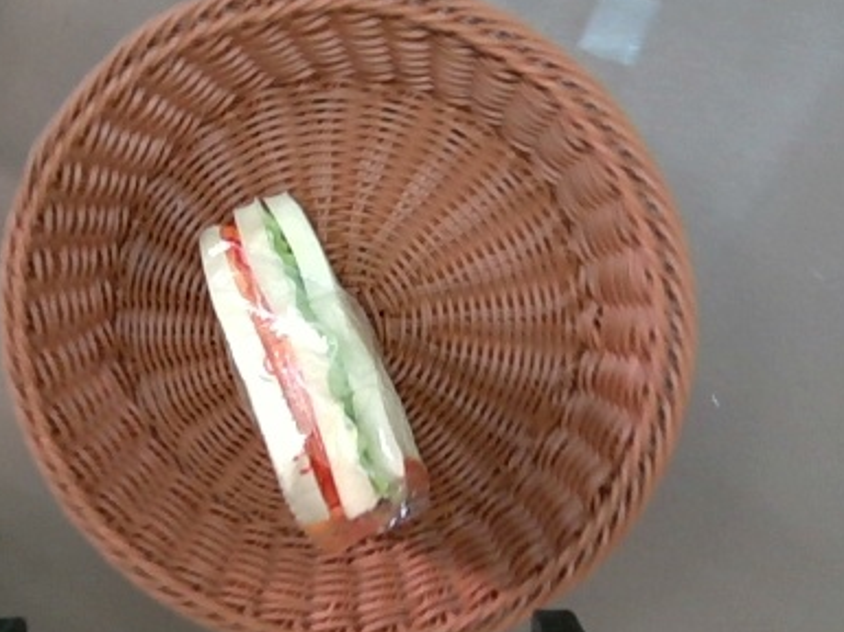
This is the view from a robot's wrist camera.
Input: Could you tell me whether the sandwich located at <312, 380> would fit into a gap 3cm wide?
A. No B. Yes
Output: A
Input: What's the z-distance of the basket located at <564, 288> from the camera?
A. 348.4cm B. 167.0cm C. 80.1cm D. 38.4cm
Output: D
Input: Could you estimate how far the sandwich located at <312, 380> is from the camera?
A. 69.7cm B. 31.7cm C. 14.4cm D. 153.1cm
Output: B
